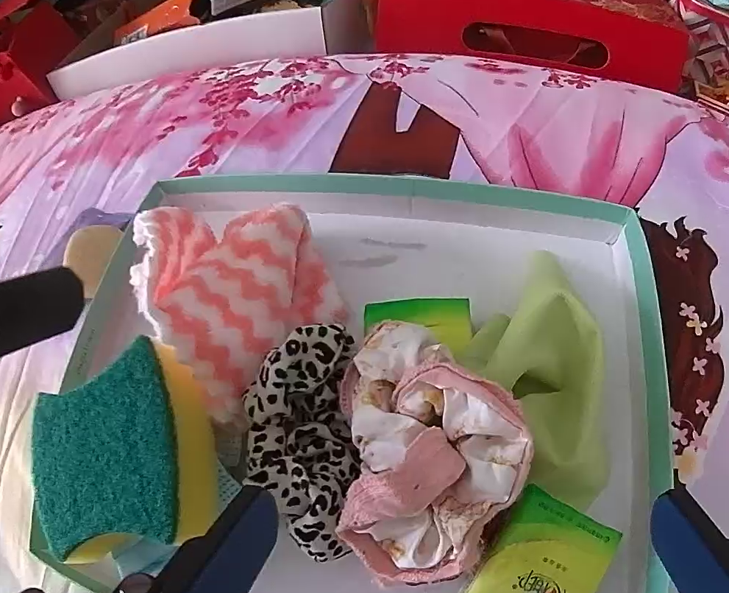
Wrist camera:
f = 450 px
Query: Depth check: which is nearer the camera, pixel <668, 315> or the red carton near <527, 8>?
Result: pixel <668, 315>
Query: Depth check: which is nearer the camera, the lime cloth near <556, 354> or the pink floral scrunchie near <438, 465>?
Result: pink floral scrunchie
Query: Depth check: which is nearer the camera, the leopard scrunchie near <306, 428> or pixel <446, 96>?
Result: leopard scrunchie near <306, 428>
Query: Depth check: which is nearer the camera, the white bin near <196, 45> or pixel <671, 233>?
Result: pixel <671, 233>
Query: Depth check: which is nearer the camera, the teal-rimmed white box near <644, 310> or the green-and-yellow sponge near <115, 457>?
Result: green-and-yellow sponge
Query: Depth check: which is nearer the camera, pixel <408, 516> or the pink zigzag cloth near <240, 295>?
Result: pixel <408, 516>
